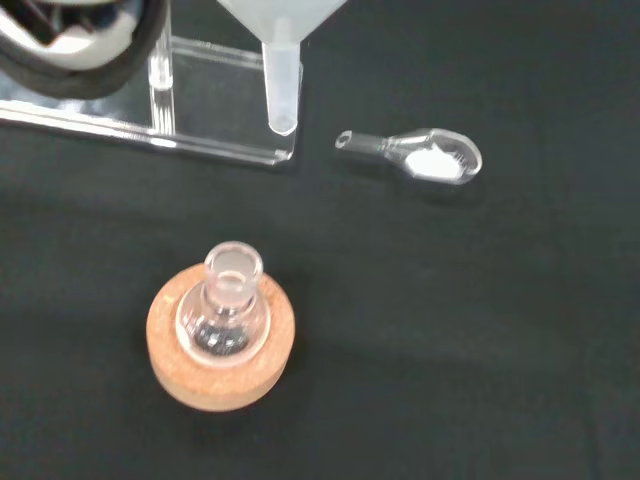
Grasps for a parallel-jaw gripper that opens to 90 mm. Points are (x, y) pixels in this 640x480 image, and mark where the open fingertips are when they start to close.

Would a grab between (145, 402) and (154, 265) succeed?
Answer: No

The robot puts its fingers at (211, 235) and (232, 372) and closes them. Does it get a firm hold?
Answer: Yes

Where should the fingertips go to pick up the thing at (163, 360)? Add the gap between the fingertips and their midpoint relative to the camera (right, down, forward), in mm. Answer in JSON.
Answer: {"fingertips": [[131, 334], [298, 278]], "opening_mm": 90, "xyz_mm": [-53, 33, 315]}

